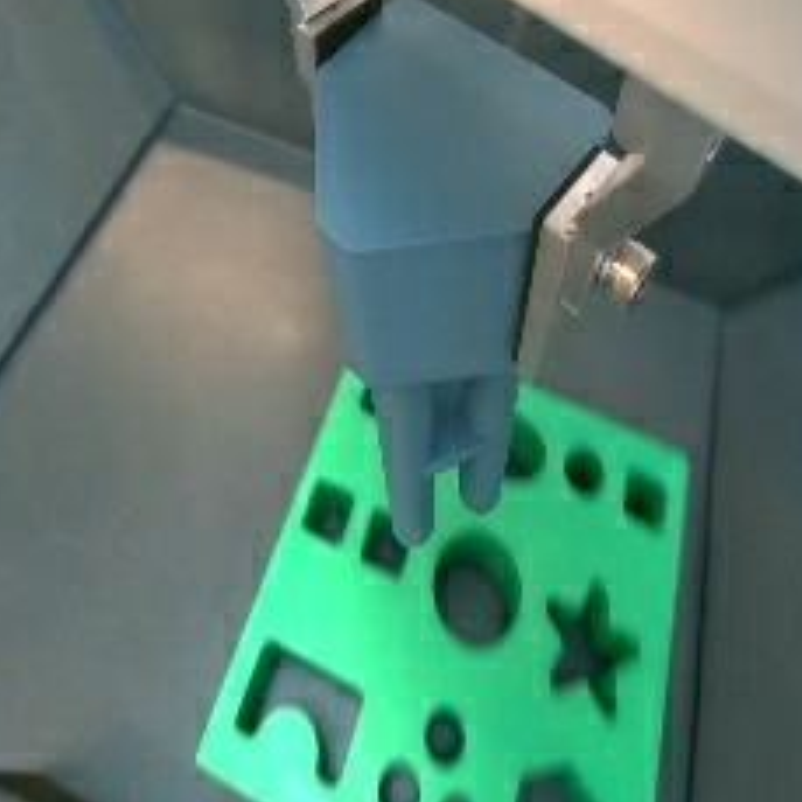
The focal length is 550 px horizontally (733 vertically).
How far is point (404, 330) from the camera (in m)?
0.14
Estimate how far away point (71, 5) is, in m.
0.47
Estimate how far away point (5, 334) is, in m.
0.43
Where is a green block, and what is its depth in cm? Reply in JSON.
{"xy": [555, 702], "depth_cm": 30.0}
